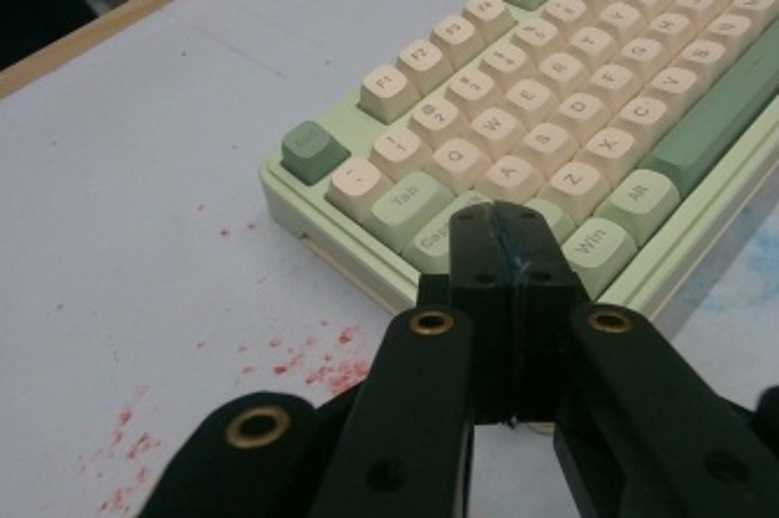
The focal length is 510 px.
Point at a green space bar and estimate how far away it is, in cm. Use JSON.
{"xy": [696, 142], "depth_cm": 16.0}
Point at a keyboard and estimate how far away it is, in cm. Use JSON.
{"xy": [615, 114], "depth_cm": 17.7}
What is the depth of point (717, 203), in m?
0.156
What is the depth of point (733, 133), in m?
0.166
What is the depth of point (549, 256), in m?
0.095
